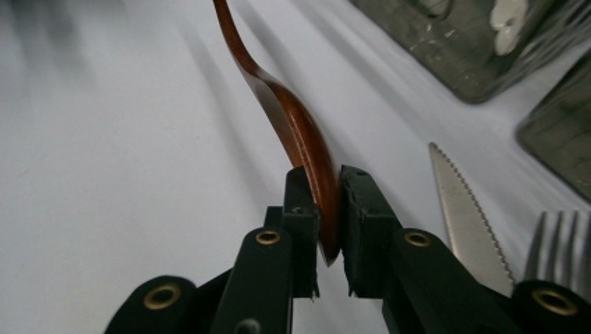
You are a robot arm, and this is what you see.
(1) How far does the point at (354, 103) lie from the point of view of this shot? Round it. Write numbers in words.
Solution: seventeen centimetres
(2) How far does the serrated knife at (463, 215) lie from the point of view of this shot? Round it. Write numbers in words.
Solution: thirteen centimetres
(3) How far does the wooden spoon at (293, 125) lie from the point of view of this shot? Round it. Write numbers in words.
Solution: nine centimetres
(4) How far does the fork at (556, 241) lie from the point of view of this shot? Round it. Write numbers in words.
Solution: twelve centimetres
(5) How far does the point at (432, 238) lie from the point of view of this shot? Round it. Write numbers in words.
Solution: seven centimetres
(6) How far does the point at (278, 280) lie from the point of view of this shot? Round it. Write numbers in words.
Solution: six centimetres
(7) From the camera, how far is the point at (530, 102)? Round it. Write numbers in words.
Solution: fifteen centimetres
